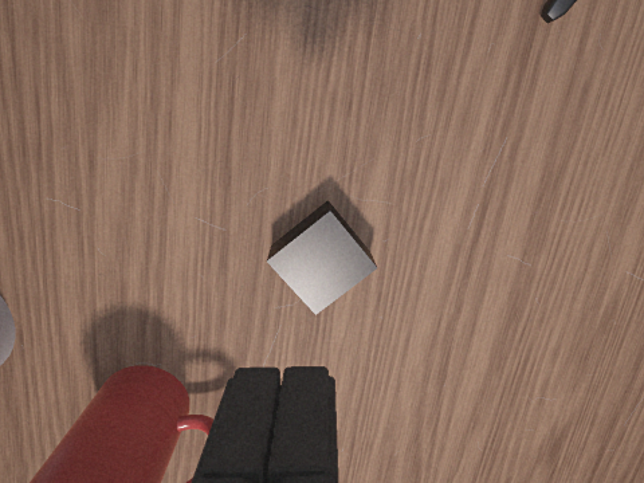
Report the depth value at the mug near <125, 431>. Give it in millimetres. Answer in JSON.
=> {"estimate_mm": 257}
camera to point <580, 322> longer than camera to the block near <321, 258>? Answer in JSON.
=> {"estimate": true}
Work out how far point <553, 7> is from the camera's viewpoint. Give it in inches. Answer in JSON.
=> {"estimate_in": 9}
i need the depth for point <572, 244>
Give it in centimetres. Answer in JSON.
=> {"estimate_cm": 30}
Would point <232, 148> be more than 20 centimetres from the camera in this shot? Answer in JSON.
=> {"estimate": true}
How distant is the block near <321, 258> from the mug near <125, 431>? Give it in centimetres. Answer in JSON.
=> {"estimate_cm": 16}
